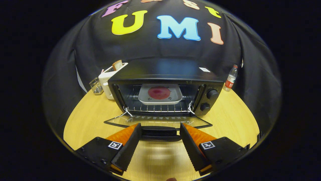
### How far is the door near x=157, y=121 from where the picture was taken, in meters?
0.280 meters

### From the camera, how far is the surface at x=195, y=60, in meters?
0.600 meters

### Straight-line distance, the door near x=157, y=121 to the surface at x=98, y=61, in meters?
0.748 meters

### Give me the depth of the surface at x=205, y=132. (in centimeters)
23.5 centimeters

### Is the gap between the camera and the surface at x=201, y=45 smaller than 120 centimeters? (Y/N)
Y

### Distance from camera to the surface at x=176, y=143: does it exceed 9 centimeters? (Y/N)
Y

